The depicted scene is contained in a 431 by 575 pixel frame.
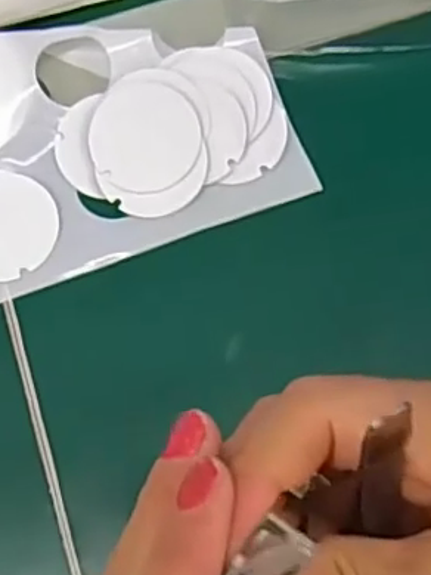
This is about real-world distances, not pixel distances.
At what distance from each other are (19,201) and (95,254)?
0.113 ft

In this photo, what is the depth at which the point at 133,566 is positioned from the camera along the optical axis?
169 millimetres

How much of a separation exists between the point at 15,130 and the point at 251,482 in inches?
7.08

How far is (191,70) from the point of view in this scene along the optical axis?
30.3 cm

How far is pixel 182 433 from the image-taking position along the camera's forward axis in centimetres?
18.3

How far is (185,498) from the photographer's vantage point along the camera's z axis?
0.168 meters

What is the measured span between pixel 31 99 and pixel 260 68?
0.283 feet

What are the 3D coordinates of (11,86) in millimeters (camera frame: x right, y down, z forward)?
(-76, -75, 297)

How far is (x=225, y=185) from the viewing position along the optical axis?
299 mm

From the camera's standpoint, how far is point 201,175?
0.978 feet

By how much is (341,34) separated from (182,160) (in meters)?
0.083

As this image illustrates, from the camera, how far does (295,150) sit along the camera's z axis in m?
0.304

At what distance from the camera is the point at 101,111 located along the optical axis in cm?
30.0

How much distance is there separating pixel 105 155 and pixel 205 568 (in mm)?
174

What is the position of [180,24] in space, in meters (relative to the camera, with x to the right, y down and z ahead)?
(-0.014, -0.107, 0.325)

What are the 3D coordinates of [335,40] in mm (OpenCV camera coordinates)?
(47, -97, 318)

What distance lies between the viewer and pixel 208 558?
0.530 ft
